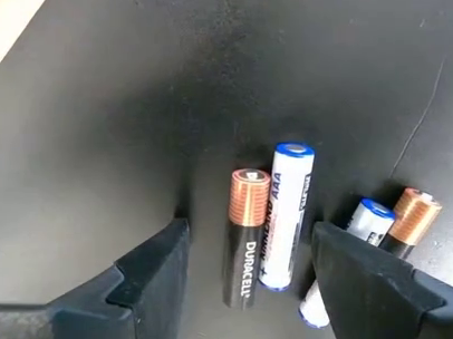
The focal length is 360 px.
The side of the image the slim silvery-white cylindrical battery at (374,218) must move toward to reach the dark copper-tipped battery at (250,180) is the left.
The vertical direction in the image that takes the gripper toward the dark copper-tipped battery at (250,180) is up.
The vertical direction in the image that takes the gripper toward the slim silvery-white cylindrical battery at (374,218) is up.
